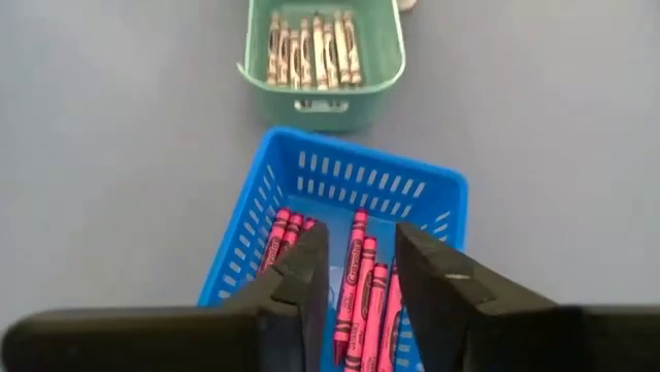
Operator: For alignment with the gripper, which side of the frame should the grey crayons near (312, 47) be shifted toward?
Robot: right
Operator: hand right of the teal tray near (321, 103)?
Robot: Yes
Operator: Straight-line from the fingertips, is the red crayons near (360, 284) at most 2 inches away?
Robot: No
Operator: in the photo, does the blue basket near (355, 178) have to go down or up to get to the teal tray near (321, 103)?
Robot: up
